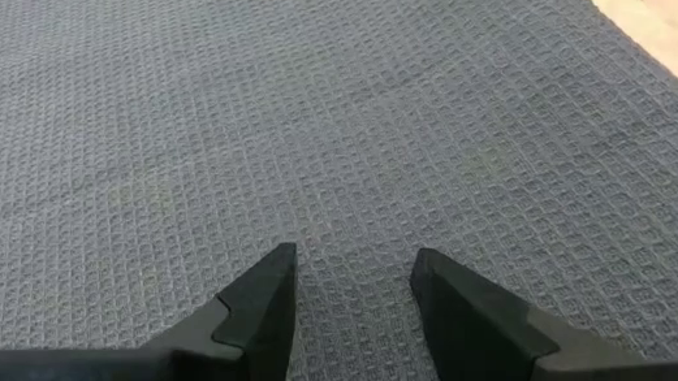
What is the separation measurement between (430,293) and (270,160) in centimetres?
6.5

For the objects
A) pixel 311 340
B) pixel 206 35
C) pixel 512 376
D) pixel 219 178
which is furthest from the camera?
pixel 206 35

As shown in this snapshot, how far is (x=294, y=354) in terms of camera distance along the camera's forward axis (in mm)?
104

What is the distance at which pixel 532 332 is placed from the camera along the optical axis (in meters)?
0.07

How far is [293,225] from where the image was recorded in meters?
0.12

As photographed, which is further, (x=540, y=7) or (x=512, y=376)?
(x=540, y=7)

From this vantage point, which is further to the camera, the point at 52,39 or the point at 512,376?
the point at 52,39

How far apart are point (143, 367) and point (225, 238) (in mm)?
89

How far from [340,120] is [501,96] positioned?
0.171 feet

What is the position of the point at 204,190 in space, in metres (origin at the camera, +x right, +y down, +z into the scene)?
(-0.042, 0.000, 0.130)

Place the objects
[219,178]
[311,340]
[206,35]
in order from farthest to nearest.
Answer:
[206,35], [219,178], [311,340]

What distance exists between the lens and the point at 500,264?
4.38 inches

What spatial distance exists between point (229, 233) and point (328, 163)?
37mm

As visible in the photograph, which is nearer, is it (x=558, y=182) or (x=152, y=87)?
(x=558, y=182)

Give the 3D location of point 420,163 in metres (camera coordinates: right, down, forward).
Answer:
(0.024, -0.008, 0.128)

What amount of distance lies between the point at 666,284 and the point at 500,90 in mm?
70

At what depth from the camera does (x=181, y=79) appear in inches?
6.04

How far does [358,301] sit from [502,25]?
110 millimetres

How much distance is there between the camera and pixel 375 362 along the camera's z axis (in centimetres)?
10.2

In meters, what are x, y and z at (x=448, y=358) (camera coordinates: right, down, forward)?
(0.022, 0.034, 0.087)

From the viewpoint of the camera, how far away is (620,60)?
0.455ft

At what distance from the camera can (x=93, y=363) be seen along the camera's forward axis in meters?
0.03

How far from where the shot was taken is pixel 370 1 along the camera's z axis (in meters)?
0.16
